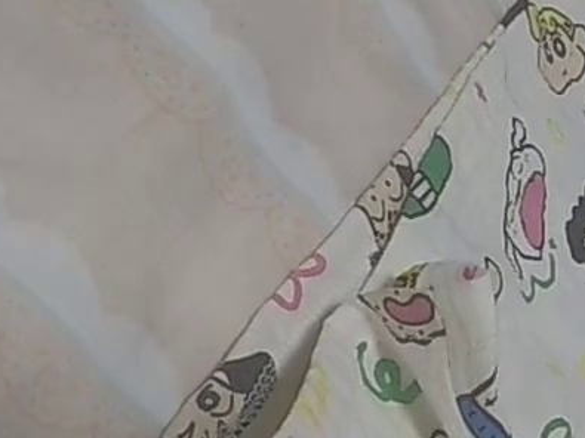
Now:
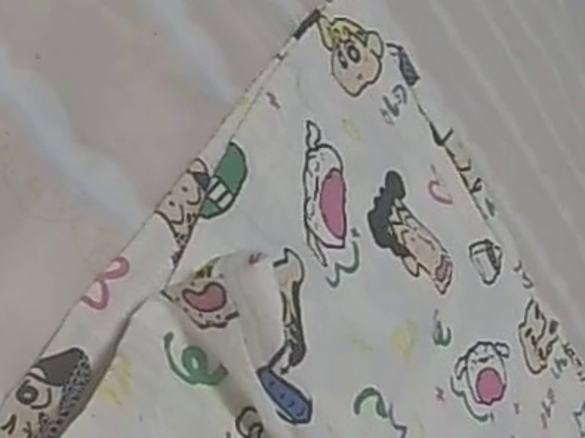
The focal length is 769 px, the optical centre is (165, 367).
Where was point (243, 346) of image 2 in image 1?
[446, 368]
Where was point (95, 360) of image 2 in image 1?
[282, 367]
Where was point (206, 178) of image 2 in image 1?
[410, 173]
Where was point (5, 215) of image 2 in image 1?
[199, 198]
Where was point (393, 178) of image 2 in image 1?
out of view
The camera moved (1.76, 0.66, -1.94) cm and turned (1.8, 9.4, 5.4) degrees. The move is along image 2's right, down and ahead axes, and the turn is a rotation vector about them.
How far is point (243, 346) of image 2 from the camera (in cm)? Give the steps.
In image 1: (446, 368)
Lens distortion: too large to triangulate
Depth ≈ 22.0 cm
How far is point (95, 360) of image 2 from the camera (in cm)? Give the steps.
In image 1: (282, 367)
Lens distortion: small
Without the rotation = (282, 367) rotated by (-1.8, -9.4, -5.4) degrees = (156, 386)
Parallax in x = 156 - 95 = 61 px
Pixels from centre = 156 - 165 = -9 px
Depth = (focal length × move right - pixels from centre × move ahead) / parallax = (769 × 1.76 - (-9) × (-1.94)) / 61 = (1353.44 - 17.46) / 61 = 1335.98 / 61 = 21.9 cm
